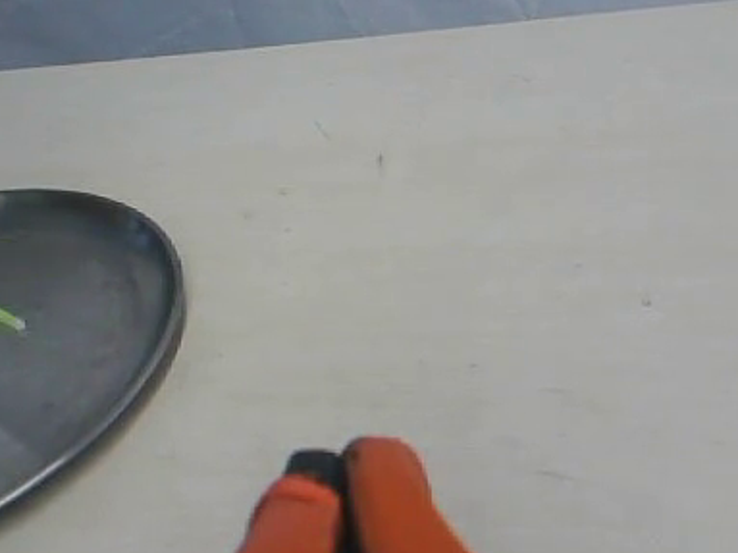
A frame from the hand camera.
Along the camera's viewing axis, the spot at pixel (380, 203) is 49 cm out.
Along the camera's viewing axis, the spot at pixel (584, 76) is 57 cm out.
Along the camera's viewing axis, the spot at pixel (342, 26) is 79 cm out.
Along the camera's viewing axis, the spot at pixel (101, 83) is 68 cm out.
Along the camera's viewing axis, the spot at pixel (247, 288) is 45 cm out.
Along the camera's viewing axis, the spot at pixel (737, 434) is 34 cm out.
